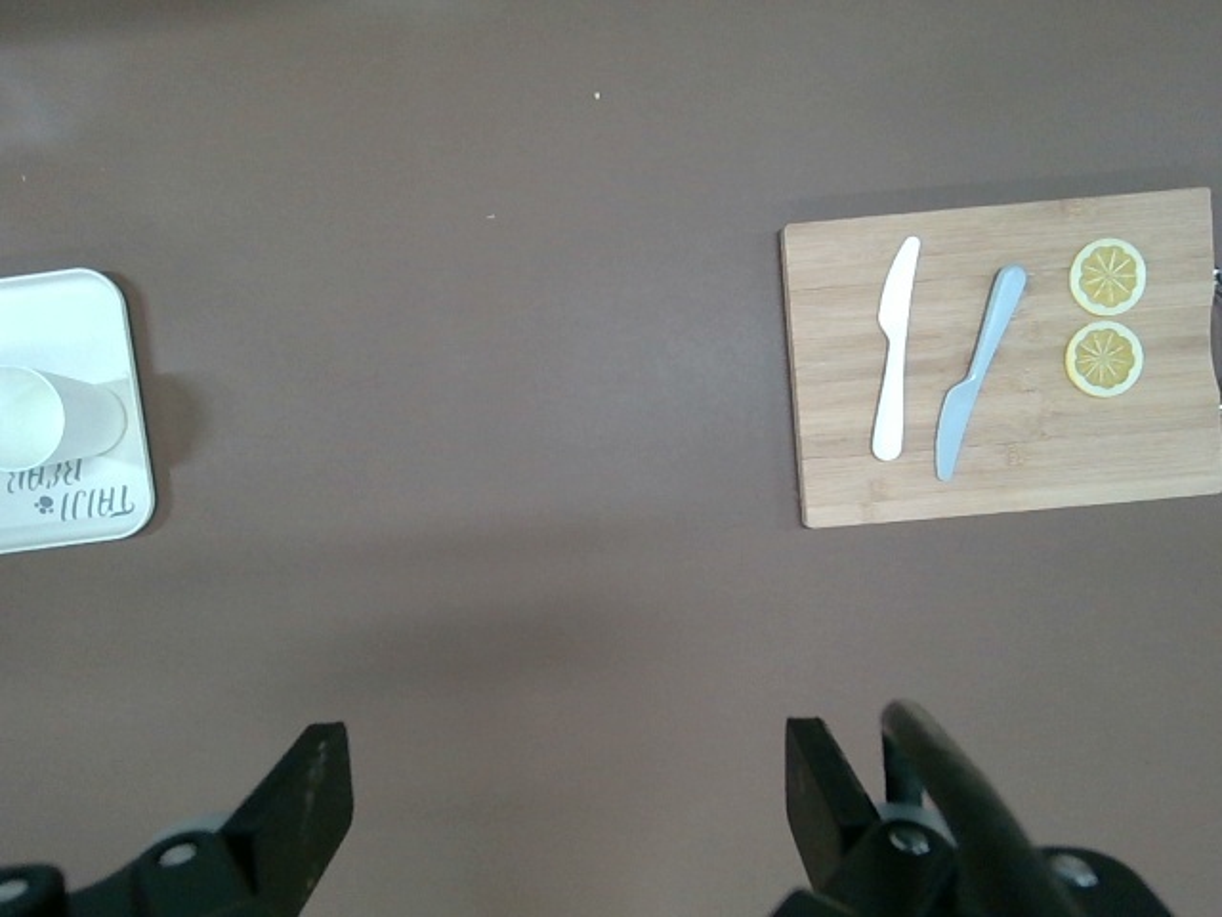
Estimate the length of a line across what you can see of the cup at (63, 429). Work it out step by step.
Actual size ≈ 6.2 cm
Opposite edges: (63, 377), (63, 459)
Apparent size = 459 − 377 = 82 px
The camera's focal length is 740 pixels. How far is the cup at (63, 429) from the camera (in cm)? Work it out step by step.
Depth = focal length × actual size ÷ apparent size = 740 × 6.2 ÷ 82 = 56.0 cm
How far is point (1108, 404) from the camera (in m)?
0.573
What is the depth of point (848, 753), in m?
0.602
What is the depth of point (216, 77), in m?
0.589
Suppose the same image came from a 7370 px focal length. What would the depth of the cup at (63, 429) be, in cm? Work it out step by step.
Depth = focal length × actual size ÷ apparent size = 7370 × 6.2 ÷ 82 = 557.2 cm
